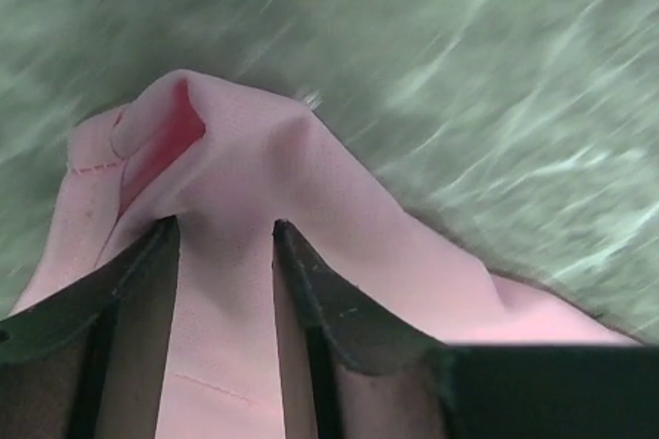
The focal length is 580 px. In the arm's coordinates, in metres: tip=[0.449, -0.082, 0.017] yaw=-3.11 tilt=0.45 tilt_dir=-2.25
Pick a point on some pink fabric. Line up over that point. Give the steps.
Pink fabric: pixel (223, 155)
Going straight down, the gripper lands at: (216, 217)
Gap right in the picture ≈ 0.003 m
Gap up in the picture ≈ 0.019 m
Picture right, in the arm's axes = (cos(yaw), sin(yaw)) = (cos(-3.11), sin(-3.11)) = (-1.000, -0.032)
Picture up, in the arm's axes = (-sin(yaw), cos(yaw)) = (0.032, -1.000)
Move = gap right · picture right + gap up · picture up = 0.003 · (-1.000, -0.032) + 0.019 · (0.032, -1.000) = (-0.002, -0.019) m
Goal = tip + move = (0.449, -0.082) + (-0.002, -0.019) = (0.447, -0.101) m
Length of the move = √((-0.002)² + (-0.019)²) = 0.019 m
Lined up to begin with (within 0.02 m)? 0.019 < 0.02, so yes
